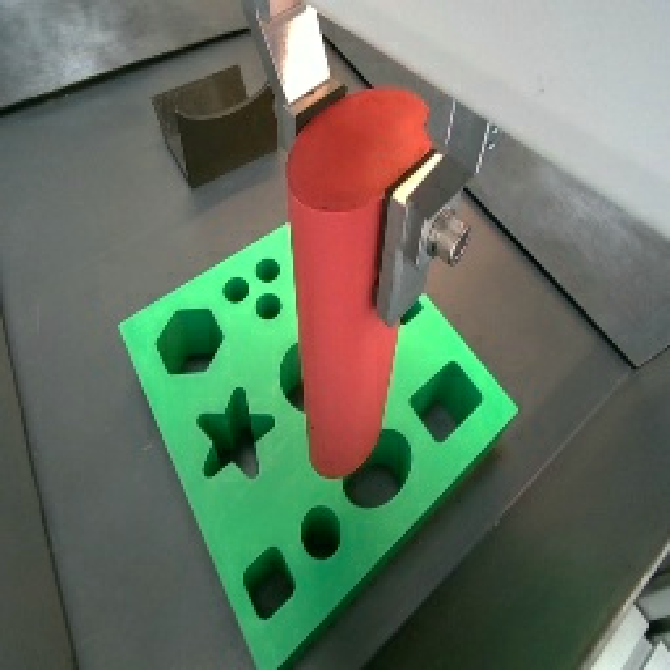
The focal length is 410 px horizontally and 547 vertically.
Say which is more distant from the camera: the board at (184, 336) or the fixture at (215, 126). fixture
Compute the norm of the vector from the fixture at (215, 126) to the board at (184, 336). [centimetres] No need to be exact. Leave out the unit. 20
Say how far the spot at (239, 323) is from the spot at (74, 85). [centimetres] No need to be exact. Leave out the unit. 43
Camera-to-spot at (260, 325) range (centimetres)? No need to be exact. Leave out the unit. 34
